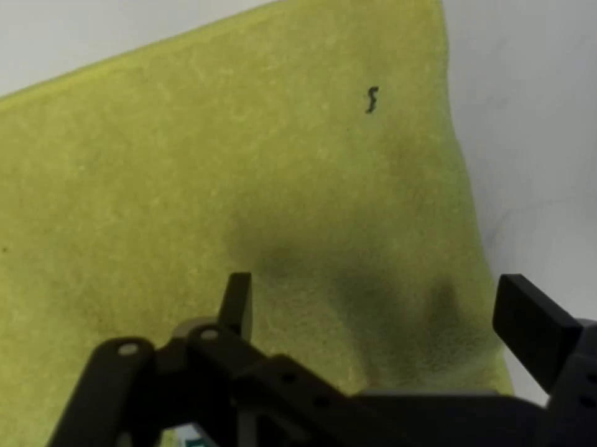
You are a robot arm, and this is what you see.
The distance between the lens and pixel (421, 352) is 20.4 cm.
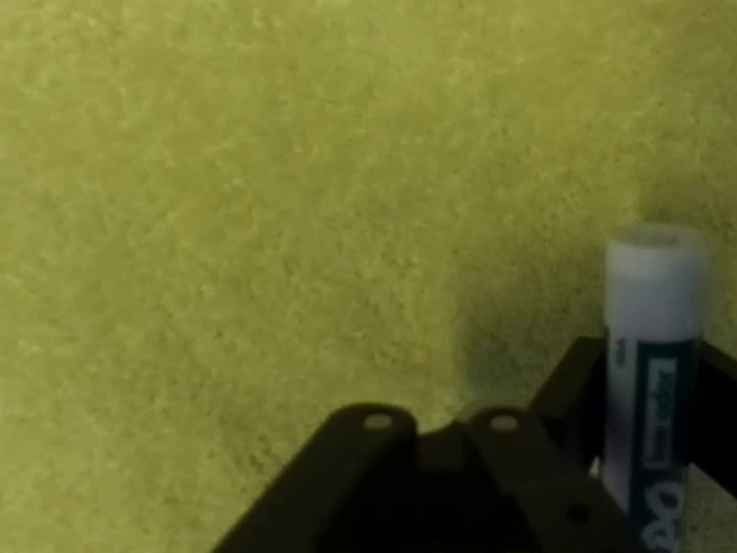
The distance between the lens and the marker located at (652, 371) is 14.4 cm.
